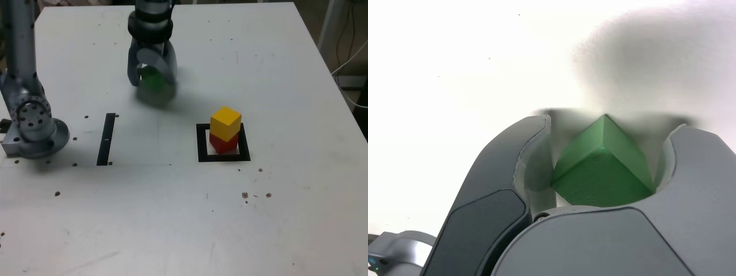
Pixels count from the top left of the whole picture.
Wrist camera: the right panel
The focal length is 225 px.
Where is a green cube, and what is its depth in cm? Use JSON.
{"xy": [601, 167], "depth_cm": 11.6}
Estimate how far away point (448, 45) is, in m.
0.149
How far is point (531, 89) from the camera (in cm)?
14.9
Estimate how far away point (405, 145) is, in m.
0.202
